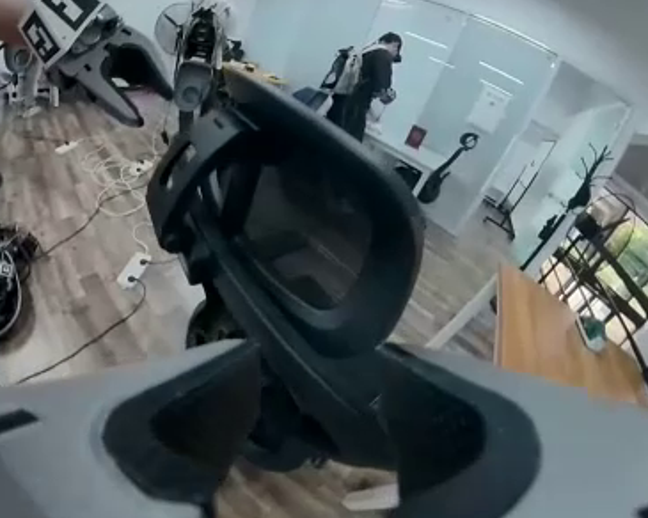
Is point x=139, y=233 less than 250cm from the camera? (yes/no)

yes

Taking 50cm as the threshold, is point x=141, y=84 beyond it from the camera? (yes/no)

no

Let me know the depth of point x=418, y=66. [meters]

Its depth is about 2.406m.

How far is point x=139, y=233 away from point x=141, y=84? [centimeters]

~136.9cm

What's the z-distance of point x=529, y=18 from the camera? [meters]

The camera is 1.625m from point x=529, y=18.

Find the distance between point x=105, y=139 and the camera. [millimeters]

The camera is 1820mm from point x=105, y=139.

